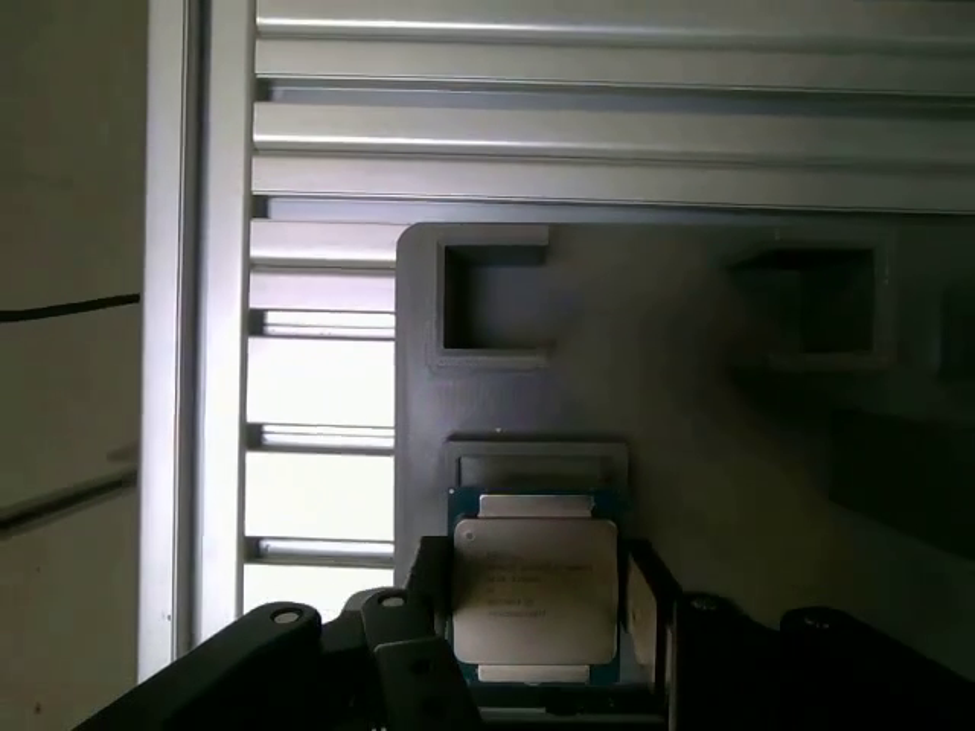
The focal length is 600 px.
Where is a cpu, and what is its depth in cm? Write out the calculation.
Location: (533, 585)
Edge pixels: (535, 680), (538, 495)
Span in pixels = sqrt((538 - 535)^2 + (680 - 495)^2) = 185 px
True span: about 4.8 cm
Depth = focal length * true span / span in pixels = 600 * 4.8 / 185 = 15.6 cm
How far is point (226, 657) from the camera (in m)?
0.089
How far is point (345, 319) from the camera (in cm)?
20.8
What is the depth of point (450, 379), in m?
0.200
